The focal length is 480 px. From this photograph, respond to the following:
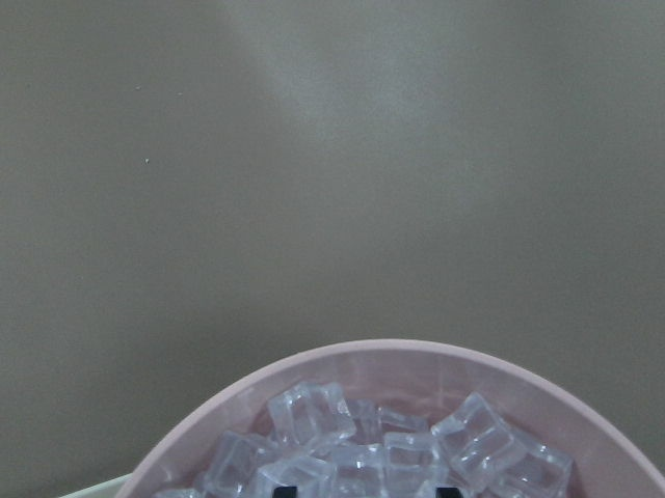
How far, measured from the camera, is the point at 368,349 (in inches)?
7.20

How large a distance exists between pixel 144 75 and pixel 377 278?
0.689ft

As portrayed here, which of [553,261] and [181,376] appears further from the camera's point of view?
[553,261]

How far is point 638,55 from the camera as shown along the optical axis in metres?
0.339

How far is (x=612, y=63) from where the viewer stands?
0.335m

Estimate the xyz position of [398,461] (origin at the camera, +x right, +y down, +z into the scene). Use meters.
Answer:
(0.024, 0.076, 0.175)

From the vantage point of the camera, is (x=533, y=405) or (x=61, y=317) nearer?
(x=533, y=405)

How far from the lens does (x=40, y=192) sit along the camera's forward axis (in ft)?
0.968

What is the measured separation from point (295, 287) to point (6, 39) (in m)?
0.276

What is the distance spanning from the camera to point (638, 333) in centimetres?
26.9

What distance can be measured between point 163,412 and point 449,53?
292 mm

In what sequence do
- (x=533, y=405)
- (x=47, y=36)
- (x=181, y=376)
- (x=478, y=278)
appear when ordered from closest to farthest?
(x=533, y=405), (x=181, y=376), (x=478, y=278), (x=47, y=36)

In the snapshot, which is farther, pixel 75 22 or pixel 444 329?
pixel 75 22

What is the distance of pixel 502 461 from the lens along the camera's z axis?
17.7 cm

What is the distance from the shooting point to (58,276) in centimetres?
27.6

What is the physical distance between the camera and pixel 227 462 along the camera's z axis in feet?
0.569

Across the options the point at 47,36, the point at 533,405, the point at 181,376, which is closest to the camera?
the point at 533,405

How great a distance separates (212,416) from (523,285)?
0.190 meters

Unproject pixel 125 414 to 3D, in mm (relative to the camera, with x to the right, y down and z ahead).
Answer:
(-108, 84, 250)

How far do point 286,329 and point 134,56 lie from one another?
0.220 m

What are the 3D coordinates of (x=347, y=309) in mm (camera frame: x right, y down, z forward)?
(8, 33, 272)

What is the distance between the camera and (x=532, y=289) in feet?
0.909

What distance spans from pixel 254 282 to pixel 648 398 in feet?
0.732
